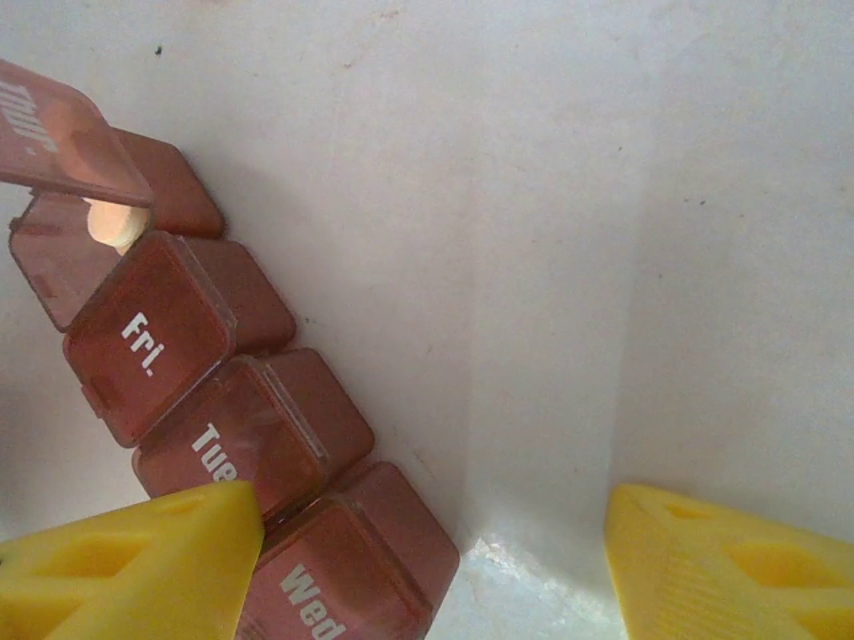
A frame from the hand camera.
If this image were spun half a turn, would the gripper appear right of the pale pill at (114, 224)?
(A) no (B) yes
A

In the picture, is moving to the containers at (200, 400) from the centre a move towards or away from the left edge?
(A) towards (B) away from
A

